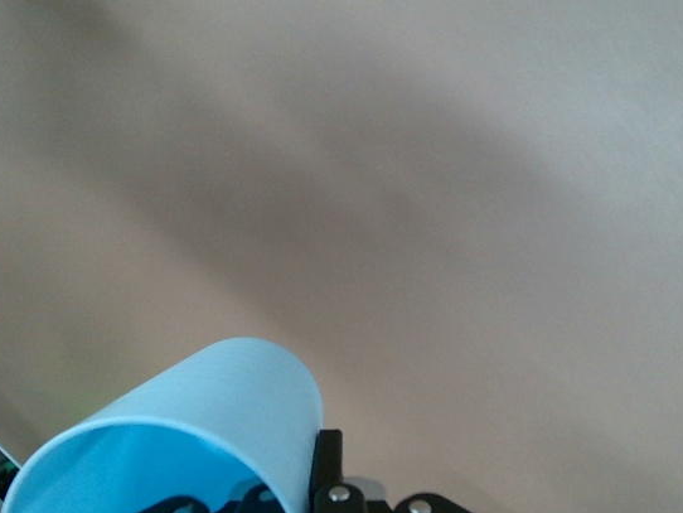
The estimated depth of the surface at [275, 232] from the camera is 469 mm.
The estimated depth of the surface at [664, 53] from the camera is 331 mm.
The estimated depth of the surface at [27, 250] from the camera is 593 mm.
The estimated depth of the surface at [652, 119] from the camera is 342 mm.
The estimated depth of the surface at [493, 80] from the camera is 372 mm.
The estimated depth of the surface at [629, 213] from the camera is 359 mm.
